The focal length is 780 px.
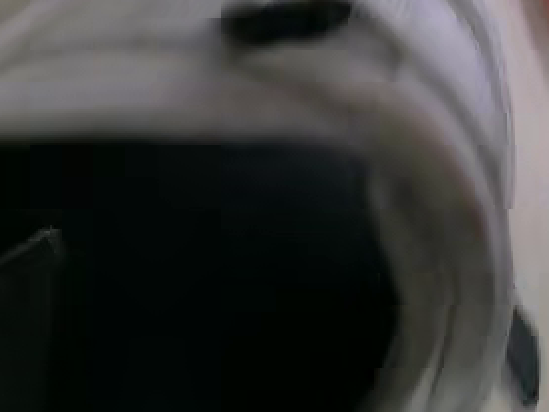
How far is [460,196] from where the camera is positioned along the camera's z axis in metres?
0.101

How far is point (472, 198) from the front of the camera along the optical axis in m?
0.101

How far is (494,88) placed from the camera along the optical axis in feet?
0.438

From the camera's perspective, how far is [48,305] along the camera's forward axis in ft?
0.325

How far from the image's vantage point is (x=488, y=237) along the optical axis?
10.2 centimetres

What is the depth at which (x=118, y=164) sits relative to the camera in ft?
0.400

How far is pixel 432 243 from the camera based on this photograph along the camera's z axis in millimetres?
101

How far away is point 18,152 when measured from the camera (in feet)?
0.368
